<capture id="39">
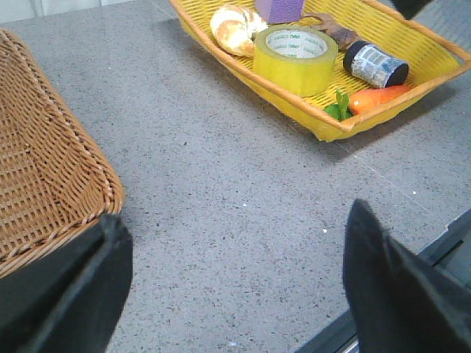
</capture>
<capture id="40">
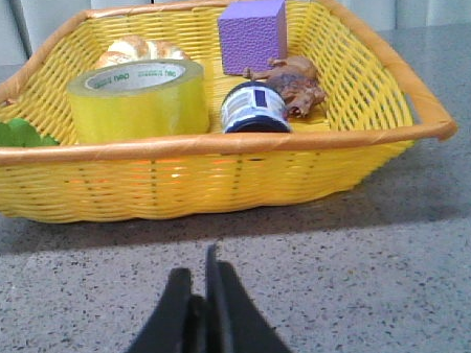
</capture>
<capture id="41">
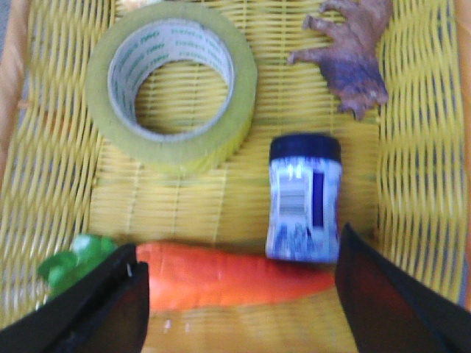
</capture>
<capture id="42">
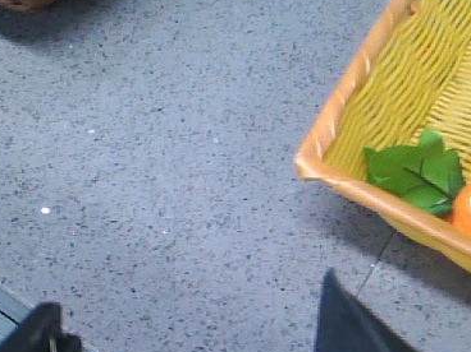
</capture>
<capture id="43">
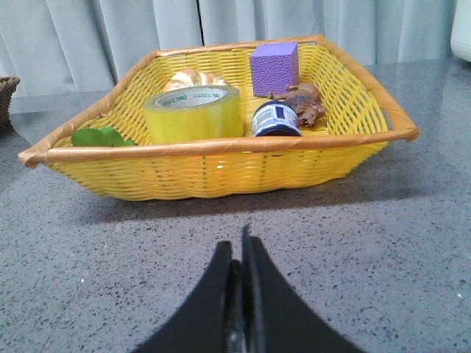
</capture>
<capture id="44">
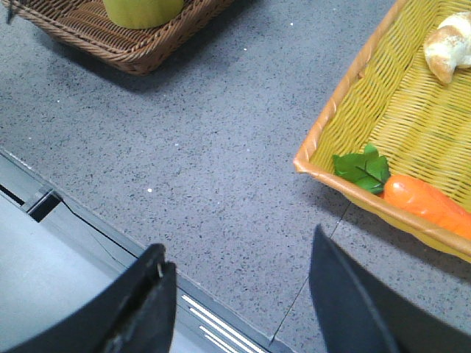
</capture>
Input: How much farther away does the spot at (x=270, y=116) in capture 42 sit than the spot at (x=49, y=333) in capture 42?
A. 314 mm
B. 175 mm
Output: A
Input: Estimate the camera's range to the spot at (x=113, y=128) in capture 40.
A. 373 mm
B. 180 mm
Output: A
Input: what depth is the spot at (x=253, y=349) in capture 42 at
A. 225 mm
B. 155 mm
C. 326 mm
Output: C
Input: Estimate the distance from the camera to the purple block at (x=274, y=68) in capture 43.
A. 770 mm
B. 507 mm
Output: B
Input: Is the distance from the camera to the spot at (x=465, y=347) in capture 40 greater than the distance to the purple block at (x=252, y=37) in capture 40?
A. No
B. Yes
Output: A
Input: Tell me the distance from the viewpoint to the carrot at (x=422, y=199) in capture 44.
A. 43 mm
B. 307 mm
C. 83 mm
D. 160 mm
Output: B
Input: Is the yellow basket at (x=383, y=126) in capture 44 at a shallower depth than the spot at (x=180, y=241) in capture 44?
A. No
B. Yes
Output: A
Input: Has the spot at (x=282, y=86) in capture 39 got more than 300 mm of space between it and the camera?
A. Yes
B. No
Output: A
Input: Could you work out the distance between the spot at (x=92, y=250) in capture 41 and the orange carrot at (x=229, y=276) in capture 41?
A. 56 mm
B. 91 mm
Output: B
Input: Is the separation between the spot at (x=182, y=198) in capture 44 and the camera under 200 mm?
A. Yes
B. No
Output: B
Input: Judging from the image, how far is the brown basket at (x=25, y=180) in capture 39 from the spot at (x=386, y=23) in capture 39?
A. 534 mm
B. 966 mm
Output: A
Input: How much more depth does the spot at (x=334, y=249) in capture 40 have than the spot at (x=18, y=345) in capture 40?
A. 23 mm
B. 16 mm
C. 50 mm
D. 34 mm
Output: C
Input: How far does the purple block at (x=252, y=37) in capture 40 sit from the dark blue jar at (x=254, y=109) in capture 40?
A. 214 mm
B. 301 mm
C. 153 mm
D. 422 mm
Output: A
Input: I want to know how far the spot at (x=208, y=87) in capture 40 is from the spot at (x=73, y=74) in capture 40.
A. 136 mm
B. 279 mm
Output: A
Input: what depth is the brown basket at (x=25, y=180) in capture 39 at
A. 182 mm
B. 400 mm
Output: B
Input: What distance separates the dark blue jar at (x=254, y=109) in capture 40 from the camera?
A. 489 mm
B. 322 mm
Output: B
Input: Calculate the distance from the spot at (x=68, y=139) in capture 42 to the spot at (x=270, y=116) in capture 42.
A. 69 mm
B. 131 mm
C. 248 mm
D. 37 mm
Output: B
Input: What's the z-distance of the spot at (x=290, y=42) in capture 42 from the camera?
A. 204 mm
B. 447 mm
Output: B
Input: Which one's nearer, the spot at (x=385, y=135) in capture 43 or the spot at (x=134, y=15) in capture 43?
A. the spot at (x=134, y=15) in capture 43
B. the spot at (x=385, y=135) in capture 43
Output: B
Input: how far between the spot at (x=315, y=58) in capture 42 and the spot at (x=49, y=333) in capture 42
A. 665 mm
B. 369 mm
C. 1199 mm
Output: B
